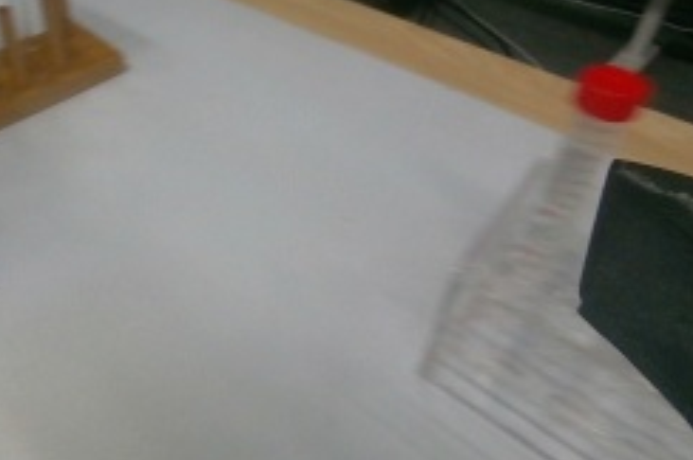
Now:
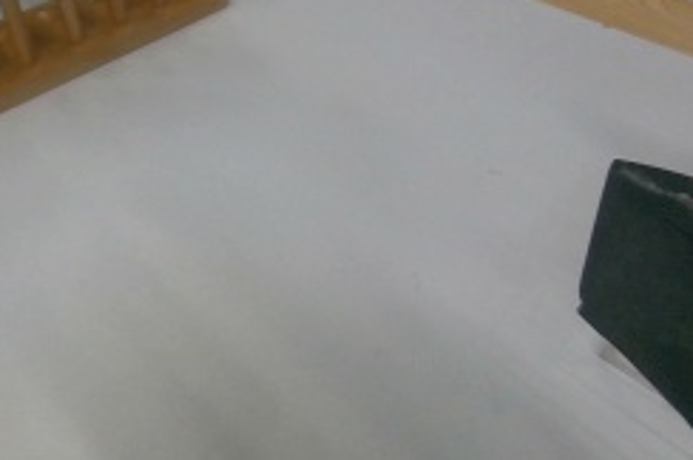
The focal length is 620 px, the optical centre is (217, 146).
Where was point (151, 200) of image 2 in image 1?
[43, 252]
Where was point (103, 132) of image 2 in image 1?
[2, 189]
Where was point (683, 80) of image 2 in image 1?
[507, 136]
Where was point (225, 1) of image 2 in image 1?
[123, 66]
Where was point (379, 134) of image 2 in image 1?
[251, 187]
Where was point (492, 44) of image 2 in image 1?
[355, 105]
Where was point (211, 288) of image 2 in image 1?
[93, 330]
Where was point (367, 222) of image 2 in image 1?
[235, 266]
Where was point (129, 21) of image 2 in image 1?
[30, 86]
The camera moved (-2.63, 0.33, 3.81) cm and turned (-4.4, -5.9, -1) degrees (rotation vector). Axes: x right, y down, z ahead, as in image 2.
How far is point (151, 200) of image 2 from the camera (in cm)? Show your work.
Match in image 1: (43, 252)
Lens distortion: small
Corrected for the turn = (43, 252) rotated by (4.4, 5.9, 1) degrees = (110, 199)
Shift in x = 110 − 151 = -41 px
Pixels from centre = 110 − 217 = -107 px
Depth = (focal length × move right − pixels from centre × move ahead) / shift = (620 × (-2.63) − (-107) × 3.81) / (-41) = (-1630.6 − (-407.67)) / (-41) = -1222.93 / (-41) = 29.8 cm
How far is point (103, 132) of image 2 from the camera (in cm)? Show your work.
Match in image 1: (2, 189)
Lens distortion: small
Corrected for the turn = (2, 189) rotated by (4.4, 5.9, 1) degrees = (71, 138)
Shift in x = 71 − 103 = -32 px
Pixels from centre = 71 − 217 = -146 px
Depth = (focal length × move right − pixels from centre × move ahead) / shift = (620 × (-2.63) − (-146) × 3.81) / (-32) = (-1630.6 − (-556.26)) / (-32) = -1074.34 / (-32) = 33.6 cm
